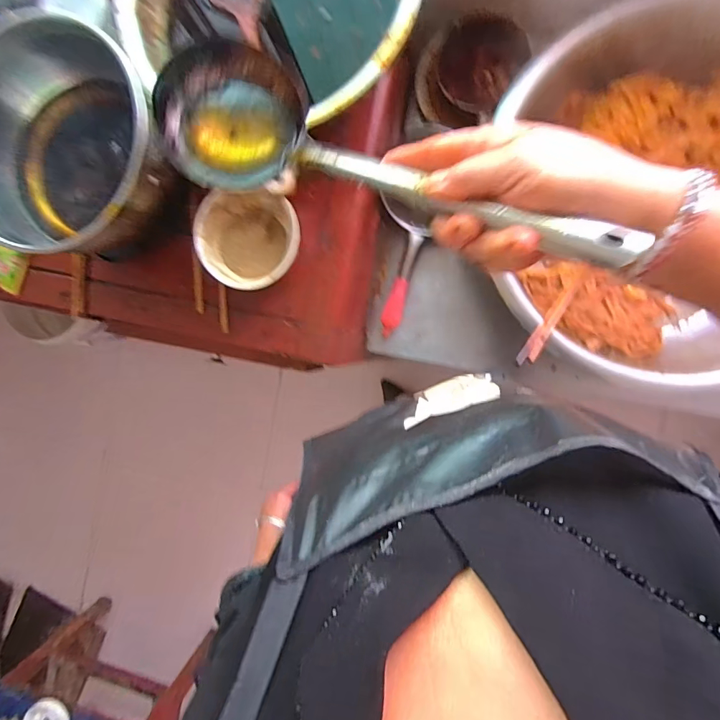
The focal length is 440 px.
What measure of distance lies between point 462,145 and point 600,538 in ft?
0.763

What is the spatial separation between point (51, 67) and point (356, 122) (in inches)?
14.06

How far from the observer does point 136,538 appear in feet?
5.719

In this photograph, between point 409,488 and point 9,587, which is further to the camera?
point 9,587

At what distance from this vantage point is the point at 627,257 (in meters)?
0.224

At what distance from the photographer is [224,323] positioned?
625 millimetres

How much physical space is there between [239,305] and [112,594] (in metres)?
1.615

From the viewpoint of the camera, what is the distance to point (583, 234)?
0.763ft

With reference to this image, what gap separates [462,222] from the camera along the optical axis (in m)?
0.268

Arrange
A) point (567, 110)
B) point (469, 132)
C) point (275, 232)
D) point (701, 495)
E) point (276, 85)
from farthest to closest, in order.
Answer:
point (567, 110), point (275, 232), point (276, 85), point (469, 132), point (701, 495)

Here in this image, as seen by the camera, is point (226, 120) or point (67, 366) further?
point (67, 366)

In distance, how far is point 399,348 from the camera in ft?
2.760

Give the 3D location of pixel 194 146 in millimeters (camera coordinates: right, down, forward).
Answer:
(-139, -180, 368)

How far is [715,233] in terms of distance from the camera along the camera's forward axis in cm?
23.3

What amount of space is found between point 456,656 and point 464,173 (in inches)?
9.60

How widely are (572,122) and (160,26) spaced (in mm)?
648

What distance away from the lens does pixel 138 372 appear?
1581 millimetres

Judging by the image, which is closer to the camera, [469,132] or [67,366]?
[469,132]

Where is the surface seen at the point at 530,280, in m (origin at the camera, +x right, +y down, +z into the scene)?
(0.297, -0.139, 0.761)

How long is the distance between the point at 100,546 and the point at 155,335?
1449 millimetres

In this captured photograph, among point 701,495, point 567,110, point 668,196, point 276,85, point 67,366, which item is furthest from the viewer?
point 67,366

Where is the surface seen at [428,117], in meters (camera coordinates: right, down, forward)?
(0.125, -0.441, 0.796)

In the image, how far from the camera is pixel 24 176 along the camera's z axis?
22.52 inches
